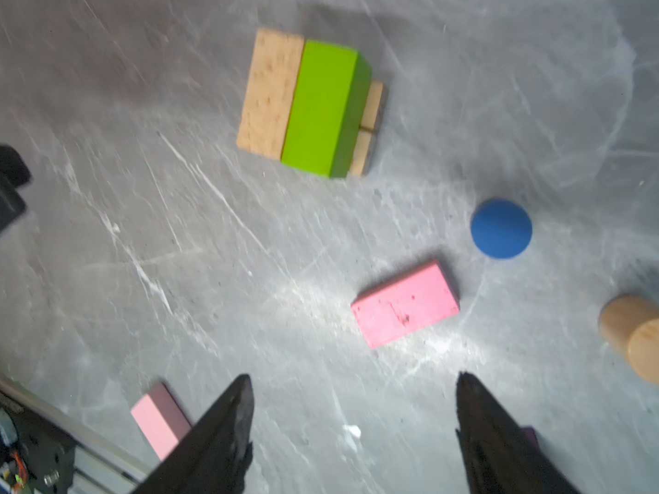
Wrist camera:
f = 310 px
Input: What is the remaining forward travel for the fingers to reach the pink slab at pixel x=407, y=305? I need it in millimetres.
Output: I'd say 79 mm.
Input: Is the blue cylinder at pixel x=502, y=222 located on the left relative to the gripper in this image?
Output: No
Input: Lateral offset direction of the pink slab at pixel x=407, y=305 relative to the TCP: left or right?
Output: Right for the pink slab at pixel x=407, y=305.
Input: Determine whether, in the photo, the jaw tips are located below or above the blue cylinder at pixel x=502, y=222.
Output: In the photo, the jaw tips are below the blue cylinder at pixel x=502, y=222.
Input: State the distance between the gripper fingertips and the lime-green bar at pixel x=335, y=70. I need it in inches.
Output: The gap is 5.2 in.
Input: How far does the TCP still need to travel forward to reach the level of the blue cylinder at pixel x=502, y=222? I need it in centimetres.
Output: Around 8.2 cm to go.
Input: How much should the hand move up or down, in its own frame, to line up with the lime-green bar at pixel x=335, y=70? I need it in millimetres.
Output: Move the gripper 77 mm up.
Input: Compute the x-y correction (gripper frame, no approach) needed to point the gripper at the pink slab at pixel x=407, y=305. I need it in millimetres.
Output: The gripper should go 32 mm right and 41 mm down.
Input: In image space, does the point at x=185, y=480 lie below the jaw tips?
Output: Yes.
